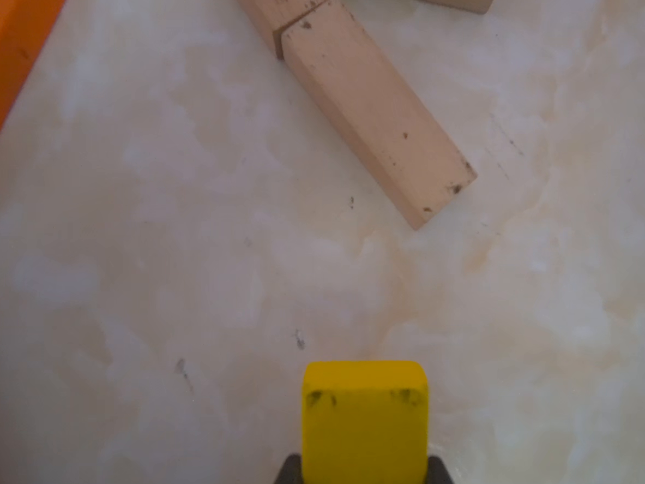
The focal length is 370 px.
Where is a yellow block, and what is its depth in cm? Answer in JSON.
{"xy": [362, 400], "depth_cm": 8.2}
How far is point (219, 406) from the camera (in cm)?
12.0
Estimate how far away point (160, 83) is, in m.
0.13
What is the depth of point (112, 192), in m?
0.12
